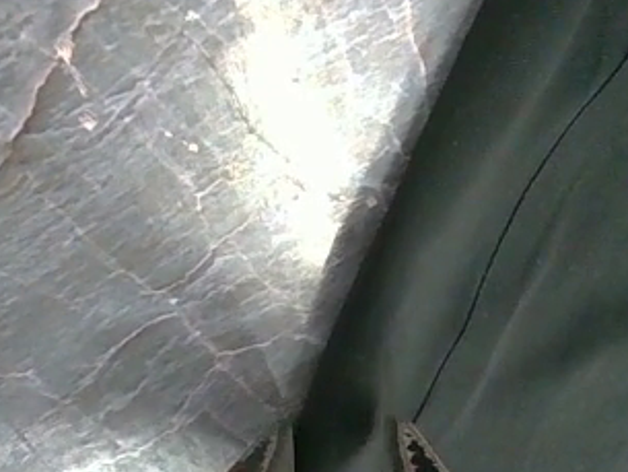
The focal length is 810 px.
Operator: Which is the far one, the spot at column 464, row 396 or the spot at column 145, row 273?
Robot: the spot at column 464, row 396
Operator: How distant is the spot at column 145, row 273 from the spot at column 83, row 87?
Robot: roughly 2.9 cm
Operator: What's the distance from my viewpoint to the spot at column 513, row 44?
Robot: roughly 13.0 cm
